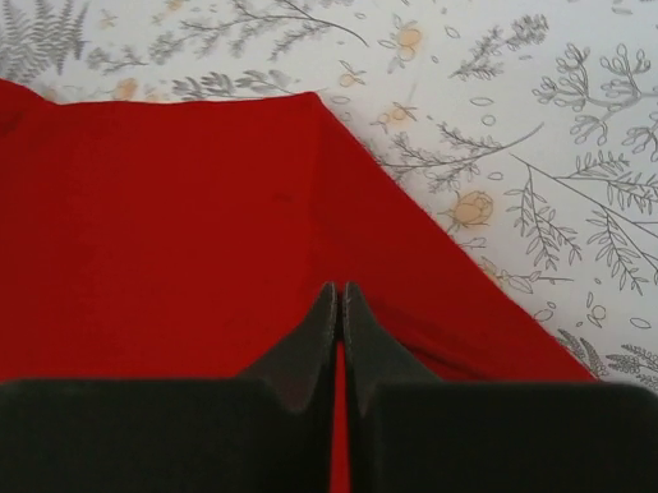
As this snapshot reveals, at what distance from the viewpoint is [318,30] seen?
300 mm

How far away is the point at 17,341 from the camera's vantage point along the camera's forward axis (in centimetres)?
29.1

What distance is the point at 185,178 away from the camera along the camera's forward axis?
301 millimetres

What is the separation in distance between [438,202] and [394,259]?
0.130 ft

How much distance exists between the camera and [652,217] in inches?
8.53

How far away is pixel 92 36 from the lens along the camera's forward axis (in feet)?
1.22

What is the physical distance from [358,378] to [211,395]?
50 millimetres

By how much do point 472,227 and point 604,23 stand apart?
12.1 cm

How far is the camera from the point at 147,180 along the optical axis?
308 mm

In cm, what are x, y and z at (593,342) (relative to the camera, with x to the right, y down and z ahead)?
(11.6, 4.2, 21.7)

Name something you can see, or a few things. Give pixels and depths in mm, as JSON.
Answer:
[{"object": "red t-shirt", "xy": [142, 225], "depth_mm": 299}]

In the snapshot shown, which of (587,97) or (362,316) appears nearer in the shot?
(362,316)

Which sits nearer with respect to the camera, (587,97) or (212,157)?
(587,97)

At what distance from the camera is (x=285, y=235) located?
0.890ft

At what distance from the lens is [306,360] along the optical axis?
0.291 ft

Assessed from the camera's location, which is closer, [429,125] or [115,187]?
[429,125]

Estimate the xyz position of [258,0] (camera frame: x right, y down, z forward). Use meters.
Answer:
(-0.046, -0.160, 0.321)

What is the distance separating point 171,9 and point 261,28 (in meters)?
0.08
